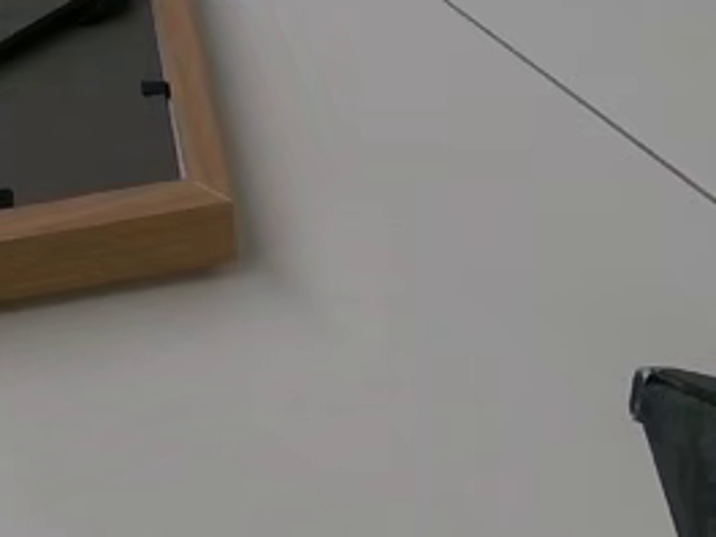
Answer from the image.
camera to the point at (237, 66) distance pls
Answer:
It's roughly 28.8 centimetres from the lens.
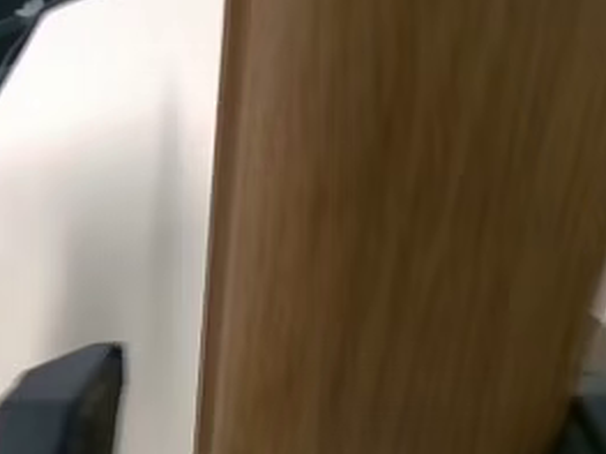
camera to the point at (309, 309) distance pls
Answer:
It's roughly 6.8 centimetres from the lens.
